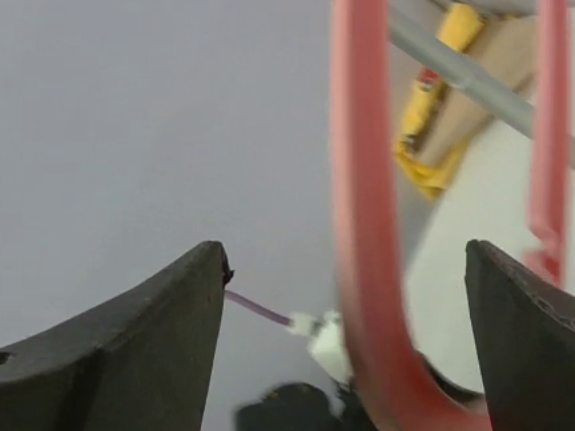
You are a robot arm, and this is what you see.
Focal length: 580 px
In this image, the depth of the surface at x=474, y=202 is roughly 74.6 centimeters.
The distance between the lens and the surface at x=289, y=236 is 83.5 centimeters.
The straight-line distance between the surface at x=119, y=72 and the surface at x=253, y=257 is 30.0 centimeters.
The direct distance between the surface at x=474, y=202 and the surface at x=84, y=188 works out to 49.5 centimeters.
The camera's distance to the surface at x=236, y=214 comes out to 80.3 centimeters.
The distance between the lens and the surface at x=253, y=257 is 82.0 centimeters.
Of the surface at x=545, y=297 and the surface at x=119, y=72, the camera is farther from the surface at x=119, y=72.
The surface at x=84, y=188 lies at roughly 72.9 centimeters from the camera.
